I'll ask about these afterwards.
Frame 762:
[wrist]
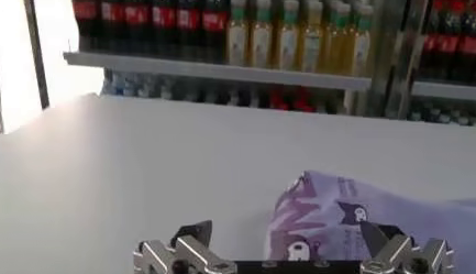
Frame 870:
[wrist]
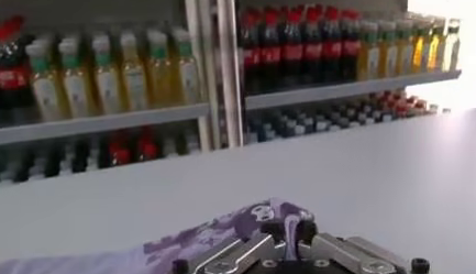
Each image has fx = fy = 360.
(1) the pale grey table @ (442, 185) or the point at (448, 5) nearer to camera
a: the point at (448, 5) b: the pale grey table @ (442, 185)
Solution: b
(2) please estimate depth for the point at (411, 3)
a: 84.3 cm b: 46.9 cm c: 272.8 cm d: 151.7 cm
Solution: d
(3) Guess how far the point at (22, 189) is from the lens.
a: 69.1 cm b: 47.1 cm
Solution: b
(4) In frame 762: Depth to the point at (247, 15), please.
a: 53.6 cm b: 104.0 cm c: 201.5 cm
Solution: b
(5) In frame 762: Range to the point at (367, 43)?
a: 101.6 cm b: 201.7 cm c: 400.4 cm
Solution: a
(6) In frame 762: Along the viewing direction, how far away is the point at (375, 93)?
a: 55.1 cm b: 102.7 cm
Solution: b
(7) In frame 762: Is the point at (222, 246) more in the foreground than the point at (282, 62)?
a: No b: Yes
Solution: b
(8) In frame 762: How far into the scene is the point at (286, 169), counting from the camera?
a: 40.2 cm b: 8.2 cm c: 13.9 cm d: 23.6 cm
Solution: a
